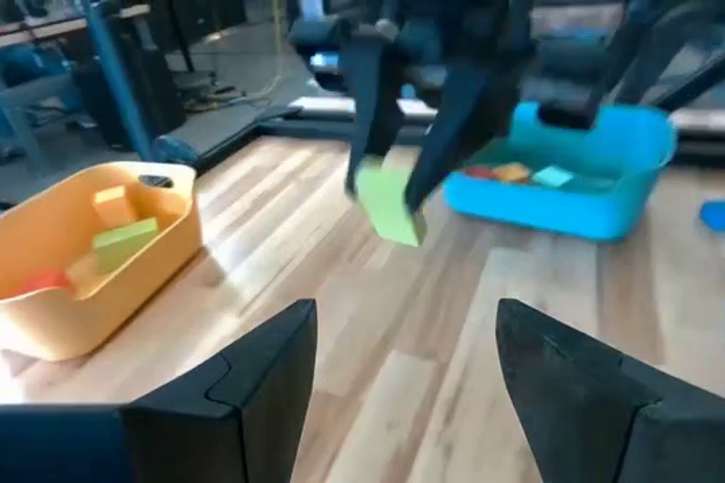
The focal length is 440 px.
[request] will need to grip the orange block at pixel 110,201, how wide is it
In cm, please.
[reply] Roughly 3.4 cm.
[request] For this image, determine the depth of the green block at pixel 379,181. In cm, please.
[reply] 22.8 cm.
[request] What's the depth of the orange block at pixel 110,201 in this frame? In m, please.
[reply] Depth: 0.430 m.
